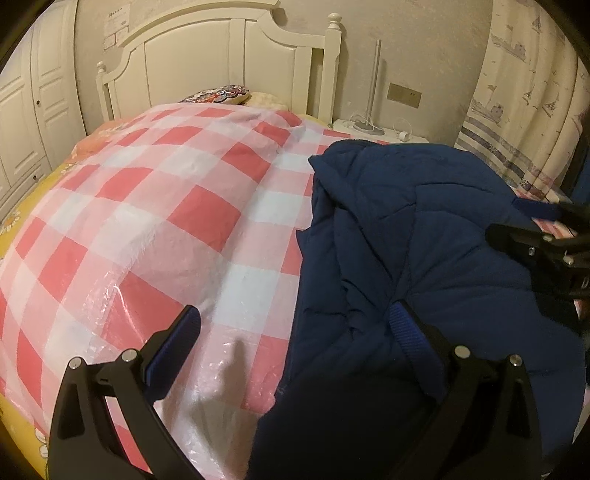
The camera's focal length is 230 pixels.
Between the surface at column 253, row 55 and the surface at column 162, row 220, what's the distance?
Answer: That's roughly 108.1 cm.
Which would the camera see as farther away: the surface at column 361, row 212 or the surface at column 274, row 295?
Answer: My answer is the surface at column 274, row 295.
Let me know the depth of the surface at column 253, row 55.
Answer: The camera is 80.0 cm from the surface at column 253, row 55.
how much farther is the surface at column 162, row 220 compared to the surface at column 277, row 387
Answer: The surface at column 162, row 220 is 4.6 cm farther back.
how far apart the surface at column 456, row 116 and the surface at column 478, row 255
Answer: 128.3 cm or so.
So which is further, the surface at column 478, row 255 or the surface at column 456, row 116?
Answer: The surface at column 456, row 116, it's more distant.
